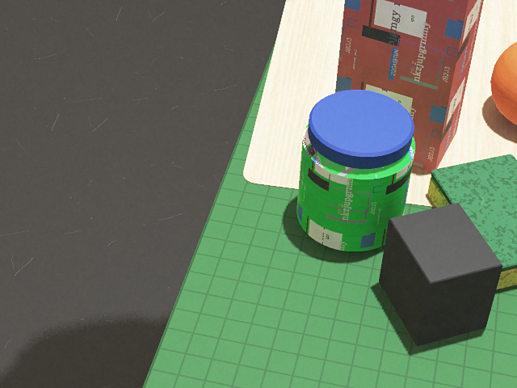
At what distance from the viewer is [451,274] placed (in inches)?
28.49

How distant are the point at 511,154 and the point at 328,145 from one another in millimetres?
190

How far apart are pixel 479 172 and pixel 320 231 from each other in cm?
14.2

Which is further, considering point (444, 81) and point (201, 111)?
point (201, 111)

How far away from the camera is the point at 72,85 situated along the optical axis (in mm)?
2201

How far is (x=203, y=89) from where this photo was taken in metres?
2.206

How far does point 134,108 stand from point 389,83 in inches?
52.86

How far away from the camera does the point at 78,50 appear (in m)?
2.288

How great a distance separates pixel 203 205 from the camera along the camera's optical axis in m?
1.957

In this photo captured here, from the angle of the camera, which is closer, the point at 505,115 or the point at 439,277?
the point at 439,277

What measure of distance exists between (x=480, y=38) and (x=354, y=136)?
323 millimetres

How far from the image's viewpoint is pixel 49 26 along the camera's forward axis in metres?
2.349

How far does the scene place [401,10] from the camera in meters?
0.811

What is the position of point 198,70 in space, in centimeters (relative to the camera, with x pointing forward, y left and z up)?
(225.1, 12.4, 25.4)

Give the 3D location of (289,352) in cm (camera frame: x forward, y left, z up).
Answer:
(75.5, -2.2, -11.0)

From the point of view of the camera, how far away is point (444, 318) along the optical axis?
750mm

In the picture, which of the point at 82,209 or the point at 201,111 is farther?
the point at 201,111
